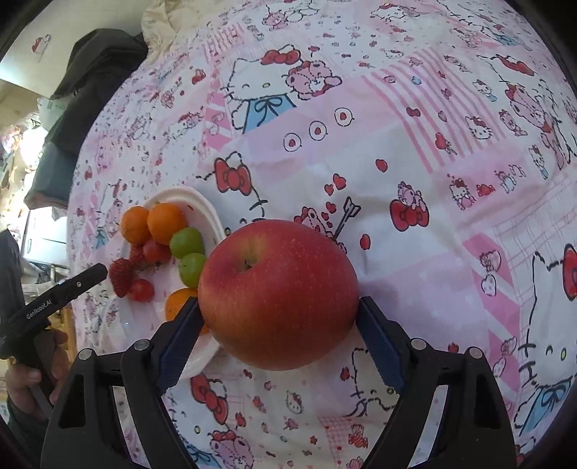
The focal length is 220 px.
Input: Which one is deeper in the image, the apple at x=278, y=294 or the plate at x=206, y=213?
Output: the plate
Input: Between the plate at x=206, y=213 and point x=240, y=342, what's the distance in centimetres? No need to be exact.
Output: about 13 centimeters
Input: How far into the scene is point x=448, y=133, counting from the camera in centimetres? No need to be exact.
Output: about 10 centimeters
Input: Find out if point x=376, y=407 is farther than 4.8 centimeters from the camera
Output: yes
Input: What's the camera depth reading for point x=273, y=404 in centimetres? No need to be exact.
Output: about 14 centimeters
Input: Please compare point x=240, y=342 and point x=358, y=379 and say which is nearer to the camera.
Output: point x=240, y=342
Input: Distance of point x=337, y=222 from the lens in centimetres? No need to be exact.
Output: about 14 centimeters
